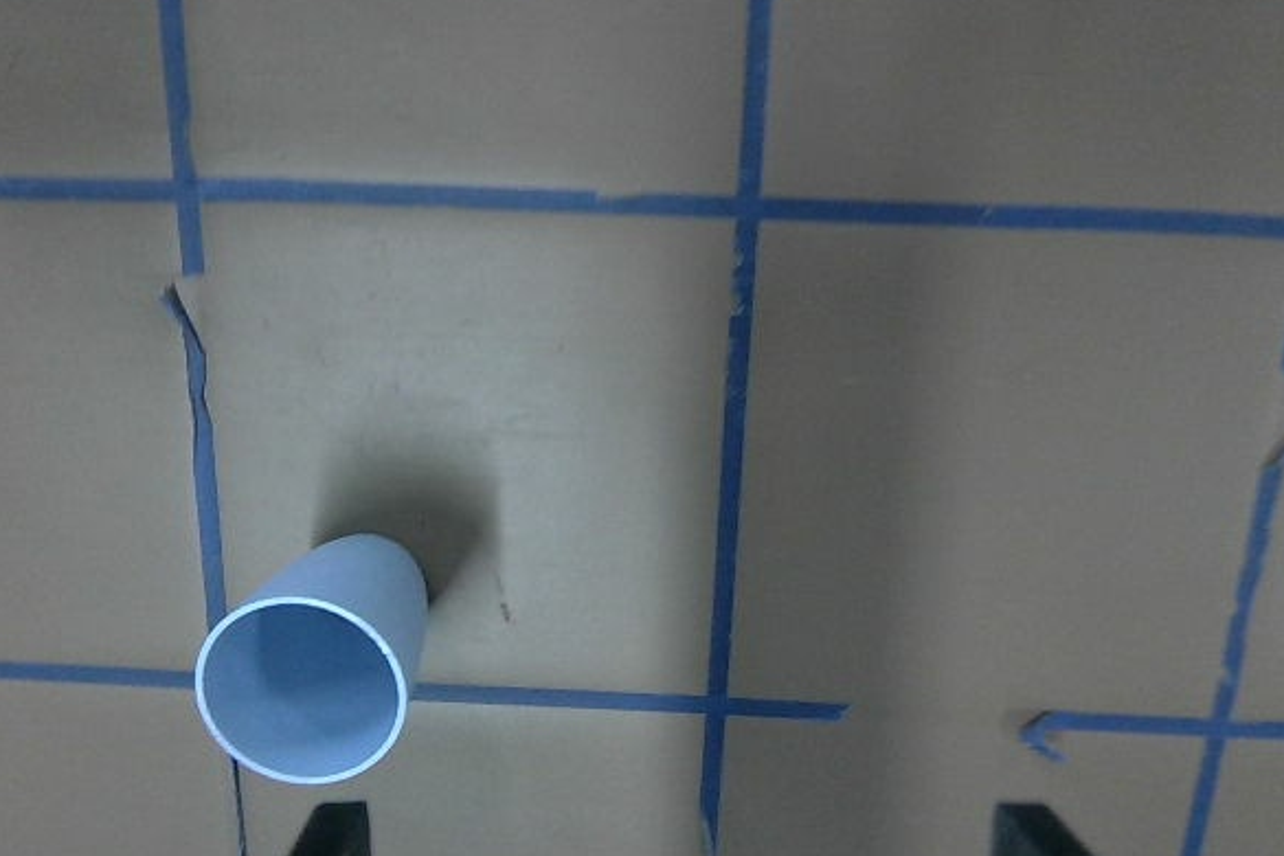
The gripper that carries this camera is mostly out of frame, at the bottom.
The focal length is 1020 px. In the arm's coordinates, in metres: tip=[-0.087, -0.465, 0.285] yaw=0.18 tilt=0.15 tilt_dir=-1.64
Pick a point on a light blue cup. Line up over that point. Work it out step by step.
Light blue cup: pixel (308, 672)
Where the gripper would land: (650, 417)
Gap right in the image ≈ -0.152 m
Gap up in the image ≈ -0.105 m
Image right, in the arm's axes = (cos(yaw), sin(yaw)) = (cos(0.18), sin(0.18)) = (0.984, 0.179)
Image up, in the arm's axes = (-sin(yaw), cos(yaw)) = (-0.179, 0.984)
Move = gap right * image right + gap up * image up = -0.152 * (0.984, 0.179) + (-0.105) * (-0.179, 0.984) = (-0.131, -0.131) m
Goal = tip + move = (-0.087, -0.465) + (-0.131, -0.131) = (-0.218, -0.596) m
Distance to move = sqrt((-0.131)^2 + (-0.131)^2) = 0.185 m
Lined up before moving (within 0.02 m)? 0.185 >= 0.02, so no
